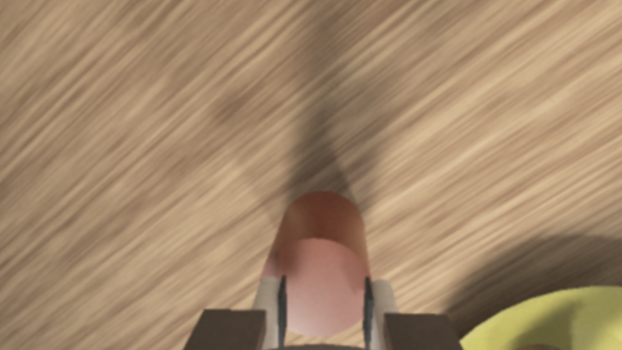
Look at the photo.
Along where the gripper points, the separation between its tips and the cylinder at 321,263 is 1 centimeter.
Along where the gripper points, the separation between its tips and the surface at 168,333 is 7 centimeters.
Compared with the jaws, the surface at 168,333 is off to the left.
